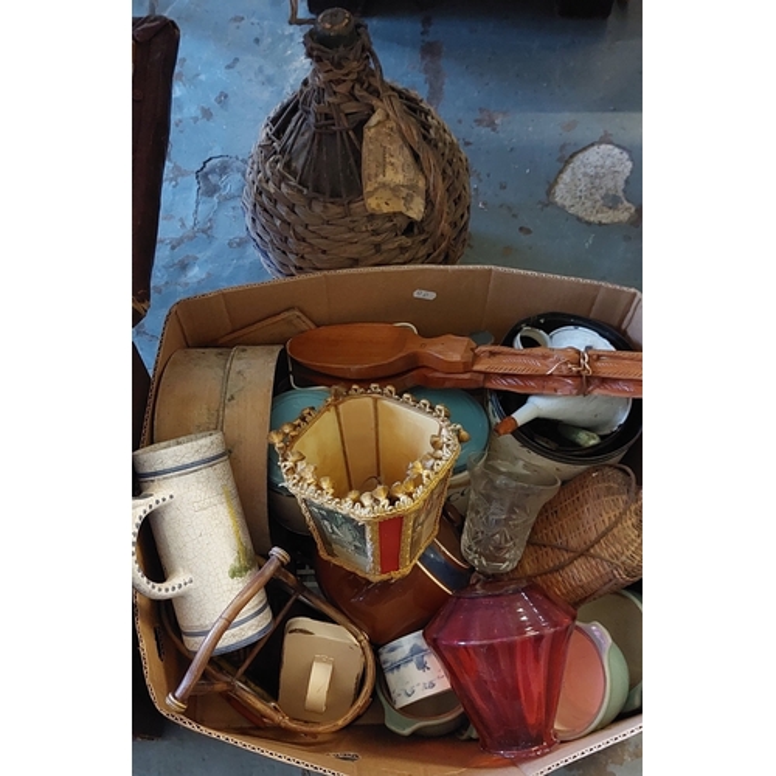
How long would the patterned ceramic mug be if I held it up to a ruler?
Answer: 0.7 ft.
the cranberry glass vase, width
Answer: 0.4 ft.
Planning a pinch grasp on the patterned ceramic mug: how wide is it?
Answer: 0.4 ft.
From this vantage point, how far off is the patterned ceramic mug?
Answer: 3.9 ft.
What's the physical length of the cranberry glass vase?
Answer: 0.6 ft.
